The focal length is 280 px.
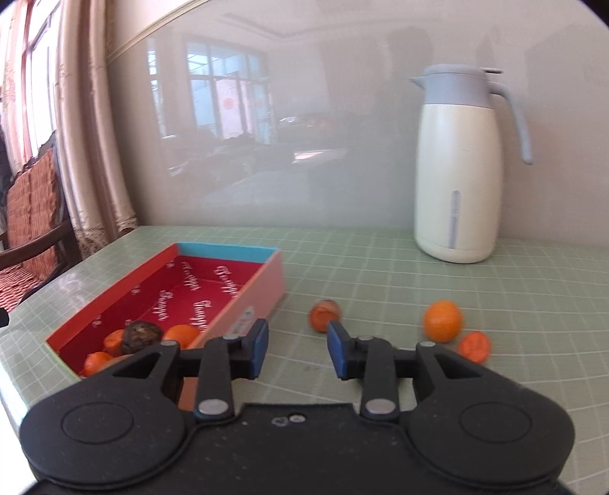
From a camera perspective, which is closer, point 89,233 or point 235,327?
point 235,327

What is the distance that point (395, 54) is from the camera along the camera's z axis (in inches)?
13.91

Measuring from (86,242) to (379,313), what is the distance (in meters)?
0.80

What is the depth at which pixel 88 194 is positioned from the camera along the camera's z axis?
609 mm

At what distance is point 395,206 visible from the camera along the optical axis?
0.47 metres

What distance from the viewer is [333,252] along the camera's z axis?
0.42 meters

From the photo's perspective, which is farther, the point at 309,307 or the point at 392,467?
the point at 309,307

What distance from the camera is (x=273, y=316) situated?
30.5 centimetres

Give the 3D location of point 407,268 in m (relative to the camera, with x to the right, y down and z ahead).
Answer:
(0.144, 0.012, 0.357)

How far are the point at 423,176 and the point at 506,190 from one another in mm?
188

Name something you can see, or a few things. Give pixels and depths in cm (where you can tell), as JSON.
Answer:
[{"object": "orange fruit", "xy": [324, 315]}, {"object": "red box", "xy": [213, 253], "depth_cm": 36.1}]

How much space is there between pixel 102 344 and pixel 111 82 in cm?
76.9

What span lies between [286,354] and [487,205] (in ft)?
0.99

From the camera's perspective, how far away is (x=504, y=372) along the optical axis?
0.18 metres

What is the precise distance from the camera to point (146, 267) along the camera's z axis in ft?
1.08

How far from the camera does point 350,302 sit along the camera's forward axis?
0.31 m

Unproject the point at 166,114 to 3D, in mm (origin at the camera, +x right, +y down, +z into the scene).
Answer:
(-317, -346, 564)

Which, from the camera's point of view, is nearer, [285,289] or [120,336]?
[120,336]
